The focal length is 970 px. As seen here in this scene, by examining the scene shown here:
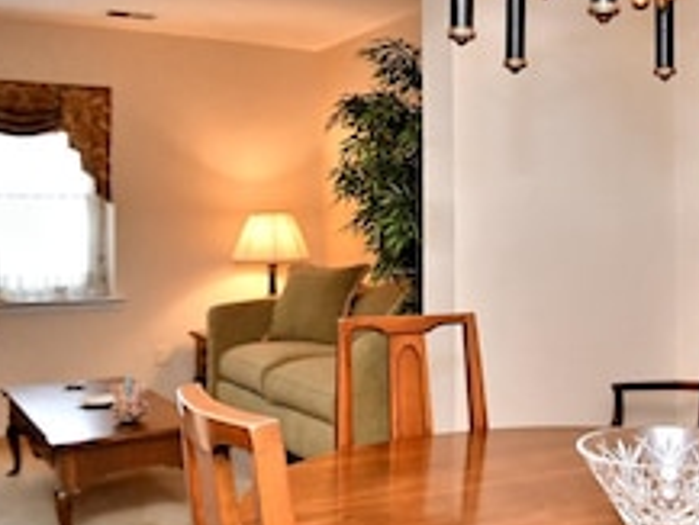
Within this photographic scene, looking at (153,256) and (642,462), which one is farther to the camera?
(153,256)

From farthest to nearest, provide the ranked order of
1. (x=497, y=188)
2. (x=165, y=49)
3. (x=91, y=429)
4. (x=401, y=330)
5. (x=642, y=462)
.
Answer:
(x=165, y=49)
(x=91, y=429)
(x=497, y=188)
(x=401, y=330)
(x=642, y=462)

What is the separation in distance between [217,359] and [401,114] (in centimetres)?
225

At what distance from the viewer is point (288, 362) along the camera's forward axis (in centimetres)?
505

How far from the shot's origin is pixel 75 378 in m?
6.46

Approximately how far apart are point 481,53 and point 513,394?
3.98ft

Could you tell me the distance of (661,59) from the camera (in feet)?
5.80

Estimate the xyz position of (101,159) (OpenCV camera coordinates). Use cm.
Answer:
(-143, -63, 651)

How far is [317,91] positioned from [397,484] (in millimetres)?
5480

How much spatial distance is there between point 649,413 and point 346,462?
212 cm

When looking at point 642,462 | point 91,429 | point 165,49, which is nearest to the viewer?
point 642,462

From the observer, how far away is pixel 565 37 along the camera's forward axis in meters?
3.48

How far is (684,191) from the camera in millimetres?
3614

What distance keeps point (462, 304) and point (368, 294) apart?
157 cm

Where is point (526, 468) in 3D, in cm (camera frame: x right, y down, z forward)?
(33, 38, 175)

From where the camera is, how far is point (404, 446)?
199 centimetres

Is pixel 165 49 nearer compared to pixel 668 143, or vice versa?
pixel 668 143

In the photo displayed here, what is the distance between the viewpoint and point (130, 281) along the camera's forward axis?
658 centimetres

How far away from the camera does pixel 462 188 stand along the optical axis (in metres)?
3.36

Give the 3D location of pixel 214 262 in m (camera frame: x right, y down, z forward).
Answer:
(-0.81, 0.00, 6.79)

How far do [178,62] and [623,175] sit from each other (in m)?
3.81

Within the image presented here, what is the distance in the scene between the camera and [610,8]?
1.33 meters

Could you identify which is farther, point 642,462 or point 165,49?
point 165,49
